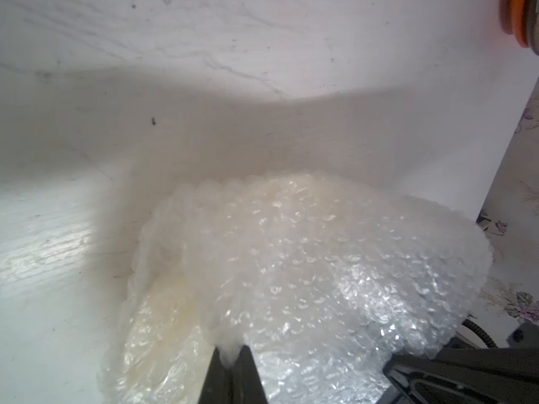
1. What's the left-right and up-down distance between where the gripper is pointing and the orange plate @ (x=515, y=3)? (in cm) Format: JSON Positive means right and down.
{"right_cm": 24, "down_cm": -13}
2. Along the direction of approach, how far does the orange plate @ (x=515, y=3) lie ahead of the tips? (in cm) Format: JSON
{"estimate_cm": 21}
